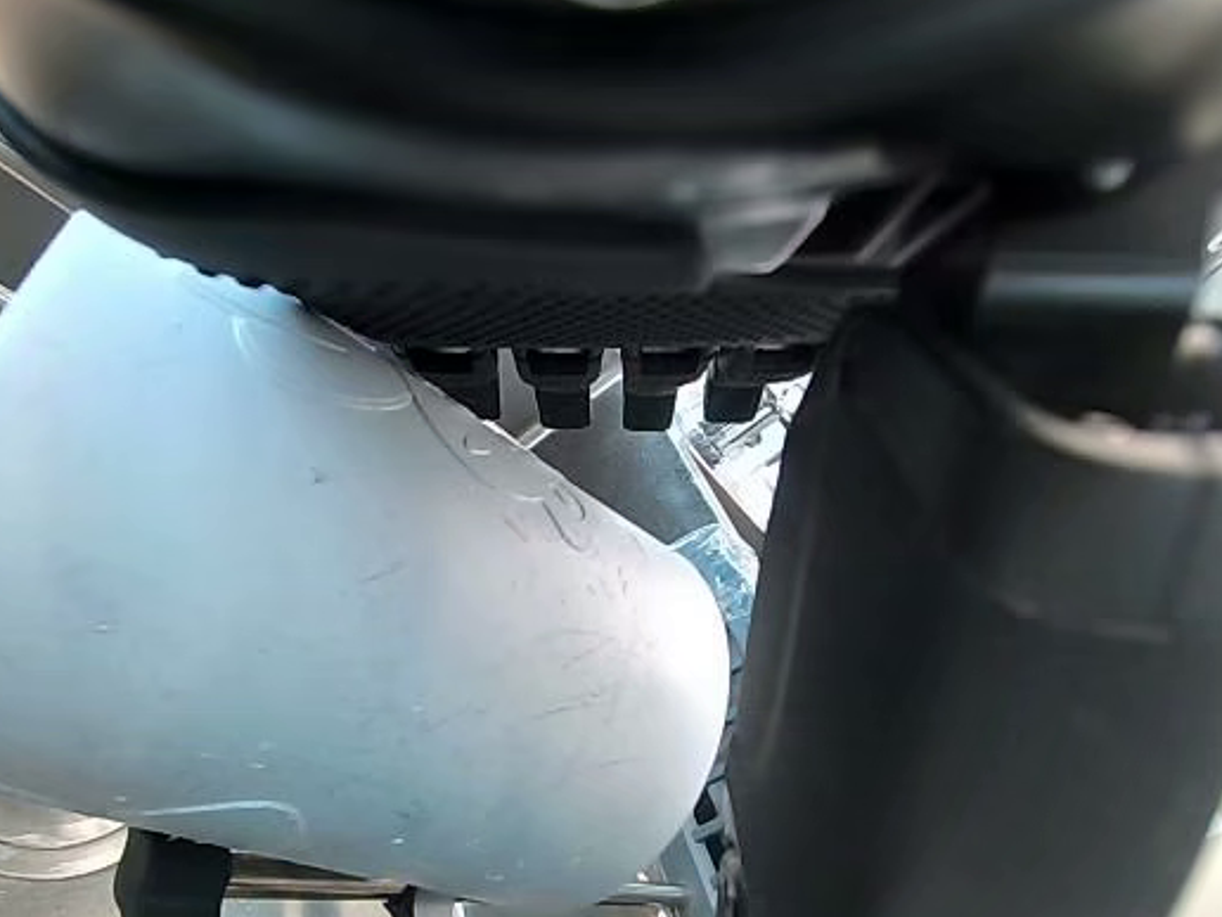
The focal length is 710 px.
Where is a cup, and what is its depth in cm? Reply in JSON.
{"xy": [278, 624], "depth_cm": 7.0}
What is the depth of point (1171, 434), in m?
0.042
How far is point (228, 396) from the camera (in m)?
0.067
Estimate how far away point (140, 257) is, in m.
0.065
